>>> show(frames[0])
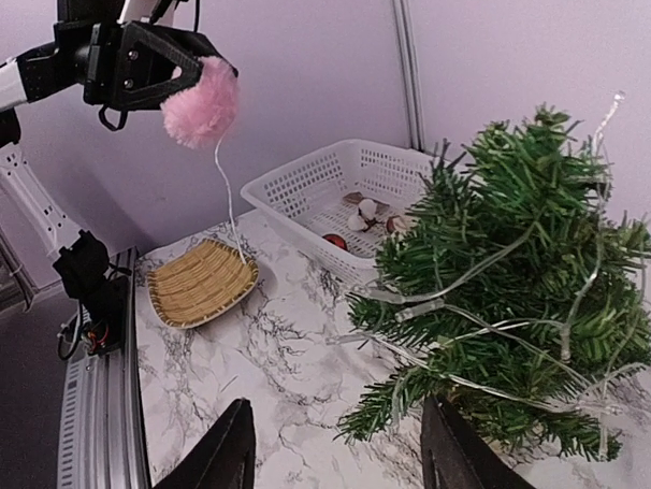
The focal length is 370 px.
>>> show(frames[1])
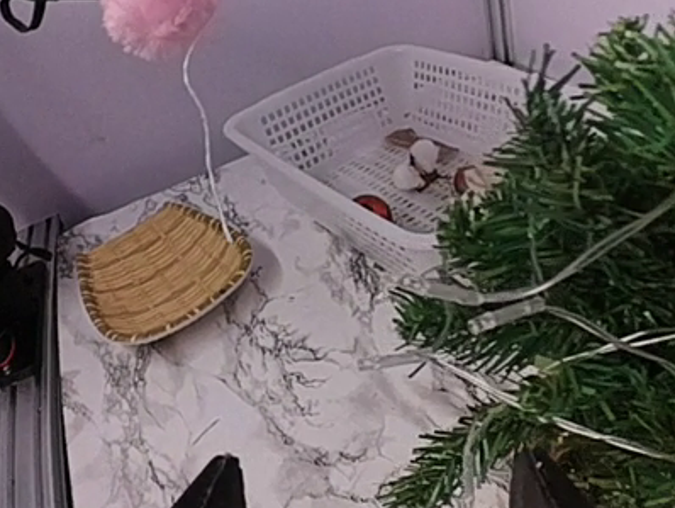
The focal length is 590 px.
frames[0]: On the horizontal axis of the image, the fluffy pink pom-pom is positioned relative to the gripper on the left.
